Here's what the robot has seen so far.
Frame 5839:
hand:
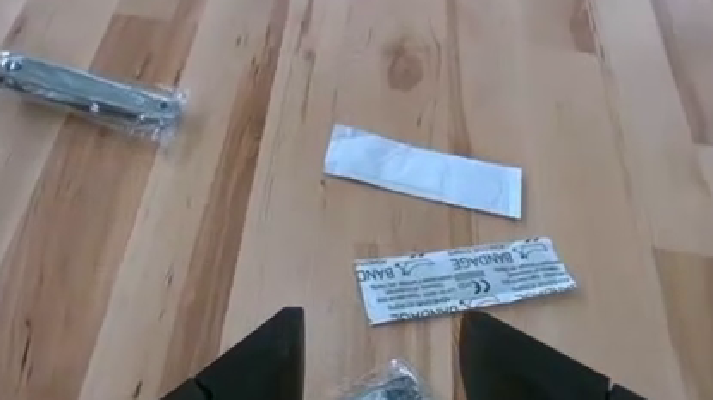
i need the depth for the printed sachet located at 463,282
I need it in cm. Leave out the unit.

22.9

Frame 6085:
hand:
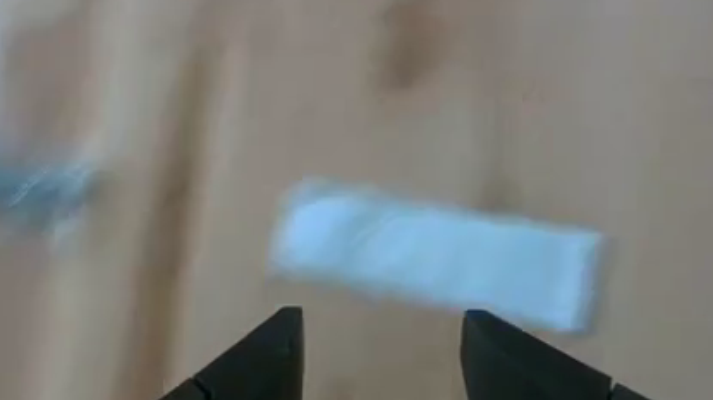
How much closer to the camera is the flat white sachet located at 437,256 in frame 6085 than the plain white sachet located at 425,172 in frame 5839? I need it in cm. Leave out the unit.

9.0

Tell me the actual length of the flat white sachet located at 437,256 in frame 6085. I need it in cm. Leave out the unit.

9.6

